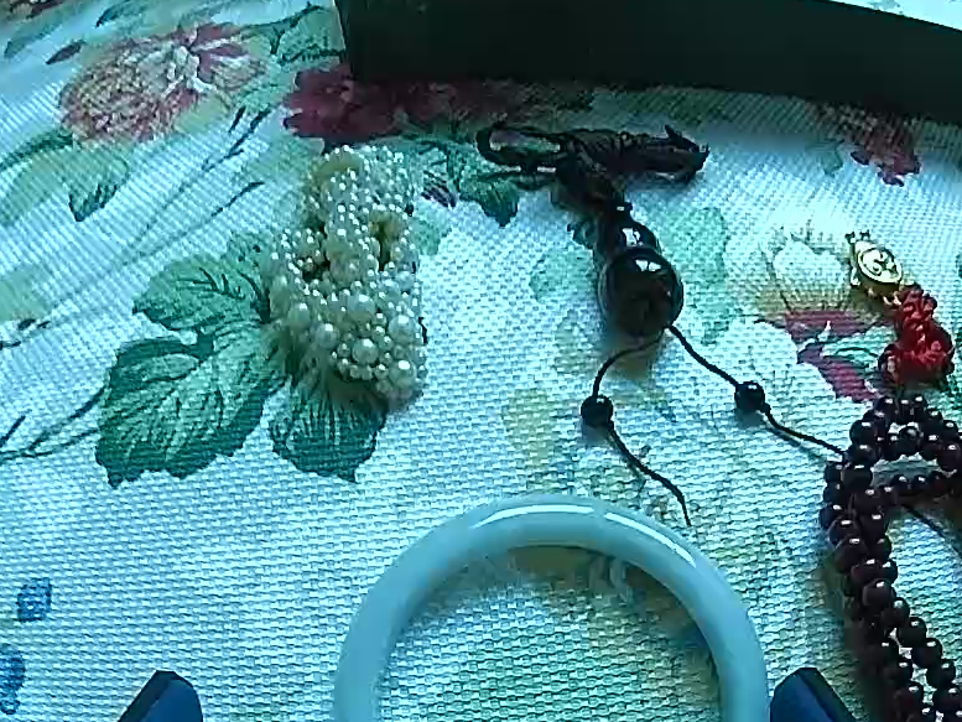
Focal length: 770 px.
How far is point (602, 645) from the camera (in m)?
0.13
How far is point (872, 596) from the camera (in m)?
0.12
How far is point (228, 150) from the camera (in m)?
0.19
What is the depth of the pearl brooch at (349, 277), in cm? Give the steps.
Actual size ≈ 3.1 cm
Edge pixels: (267, 283), (416, 273)
Size in pixels = √((416 - 267)² + (283 - 273)²) = 149 px
Distance from the camera = focal length · actual size / size in pixels = 770 · 3.1 / 149 = 16.0 cm
